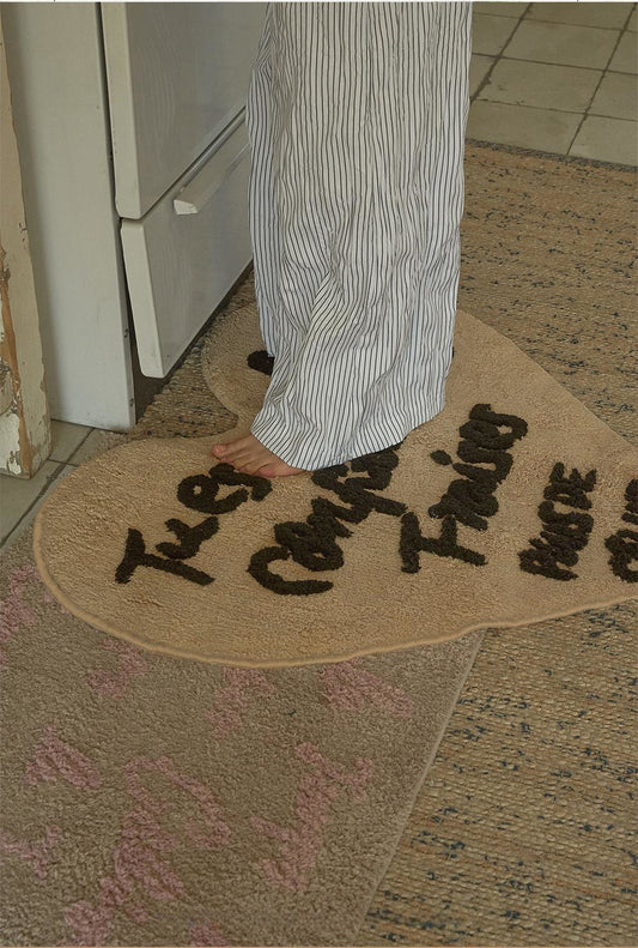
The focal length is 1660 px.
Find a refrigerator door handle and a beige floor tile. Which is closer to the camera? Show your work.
Refrigerator door handle: at (213, 173), depth: about 216.3 cm
Beige floor tile: at (541, 85), depth: about 313.8 cm
Compare the depths: 216.3 < 313.8
Closer: refrigerator door handle
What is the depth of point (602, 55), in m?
3.256
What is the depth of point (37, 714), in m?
1.852
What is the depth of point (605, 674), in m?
1.933
